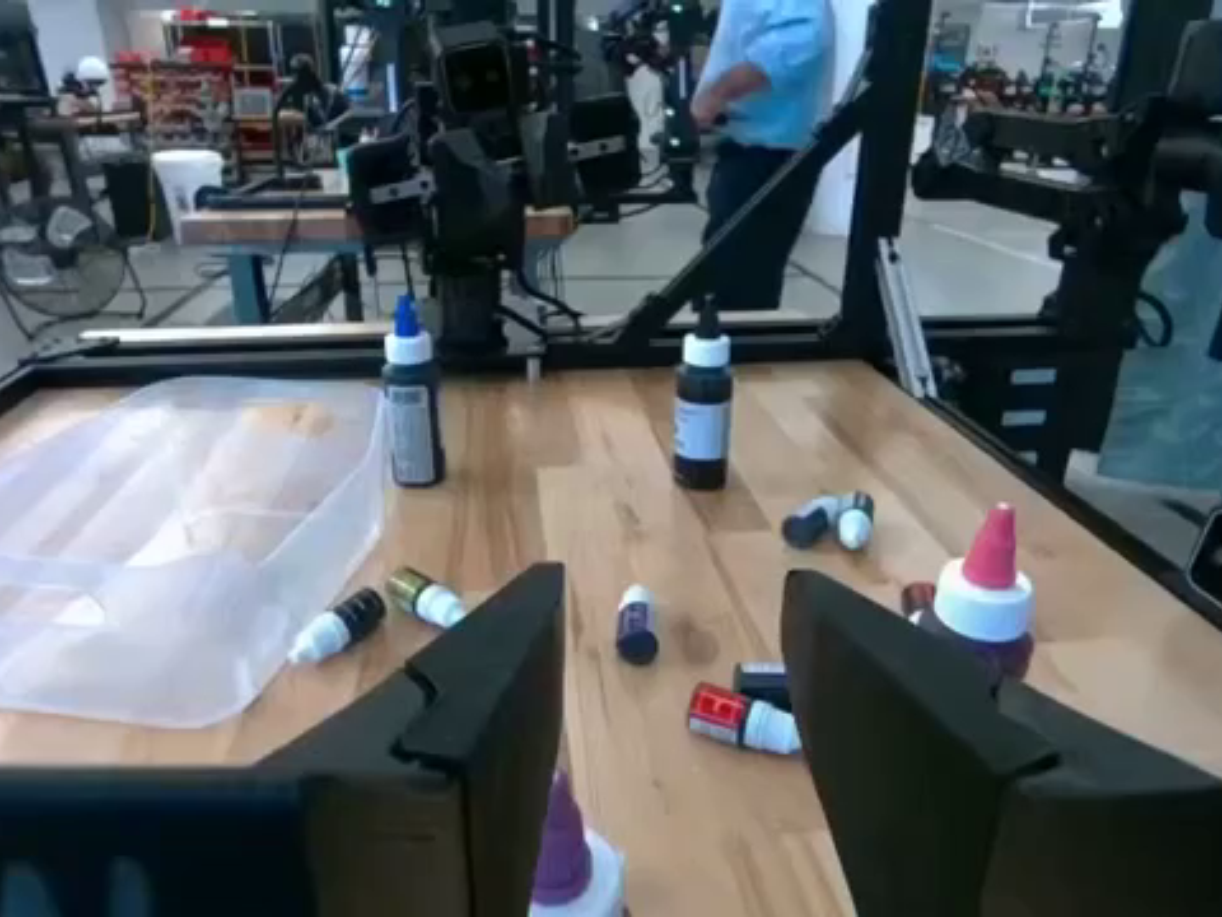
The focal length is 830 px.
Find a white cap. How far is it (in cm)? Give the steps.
Position in the image: (983, 615)
Edge pixels: (938, 592), (1032, 615)
Apparent size = √((1032 − 938)² + (615 − 592)²) = 97 px
Real size ≈ 2.9 cm
Distance = focal length × real size ÷ apparent size = 830 × 2.9 ÷ 97 = 24.8 cm
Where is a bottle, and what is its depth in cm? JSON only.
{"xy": [408, 345], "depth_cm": 50.0}
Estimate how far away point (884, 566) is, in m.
0.47
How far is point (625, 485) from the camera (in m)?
0.57
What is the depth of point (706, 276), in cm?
77.6
